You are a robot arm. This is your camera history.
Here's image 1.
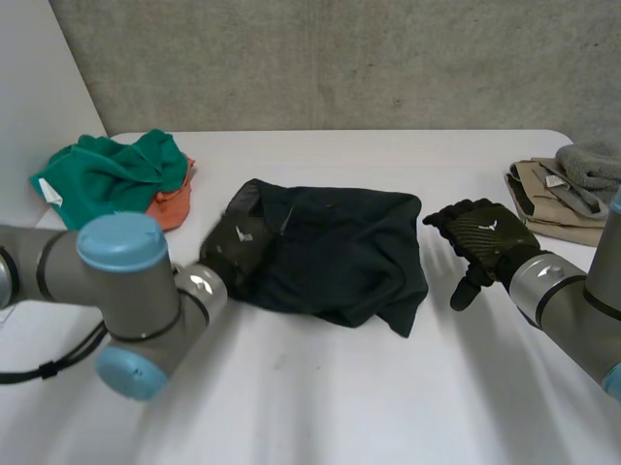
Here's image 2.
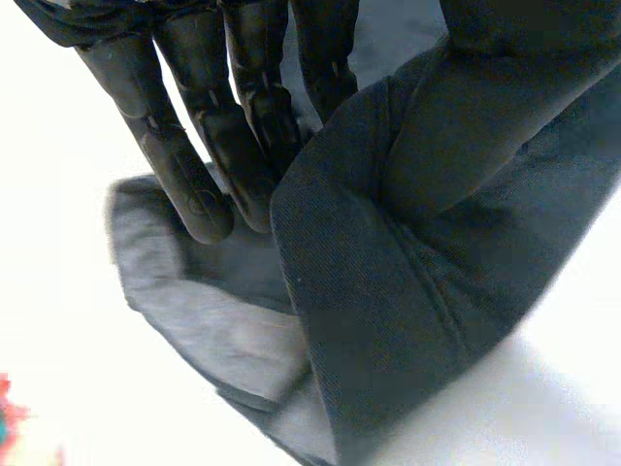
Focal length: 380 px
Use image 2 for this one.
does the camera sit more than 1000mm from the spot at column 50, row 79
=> no
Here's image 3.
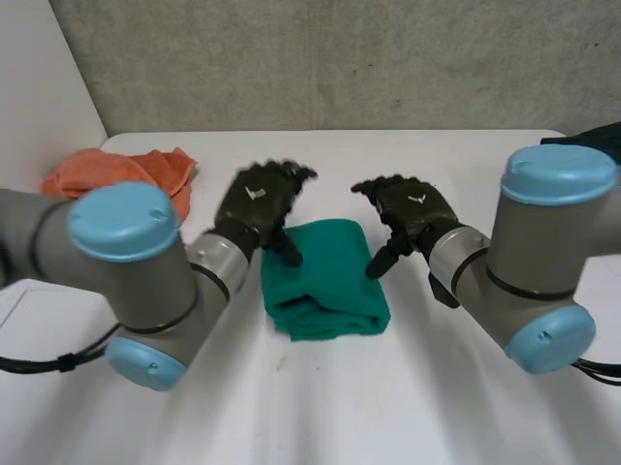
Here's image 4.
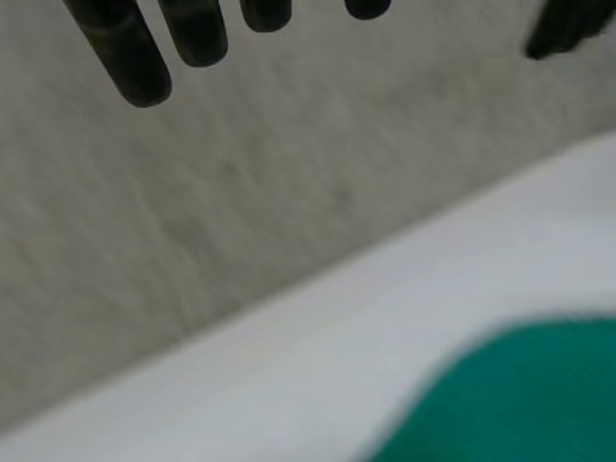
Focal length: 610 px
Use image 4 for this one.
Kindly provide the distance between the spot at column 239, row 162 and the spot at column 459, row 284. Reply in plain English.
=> Approximately 290mm.
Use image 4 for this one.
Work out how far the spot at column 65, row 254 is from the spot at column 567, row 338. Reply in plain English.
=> About 465mm.
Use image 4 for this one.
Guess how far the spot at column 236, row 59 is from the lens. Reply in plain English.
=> About 659mm.
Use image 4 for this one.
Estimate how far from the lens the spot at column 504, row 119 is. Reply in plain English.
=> 810mm.
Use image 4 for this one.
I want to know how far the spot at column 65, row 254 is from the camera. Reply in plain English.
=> Close to 600mm.
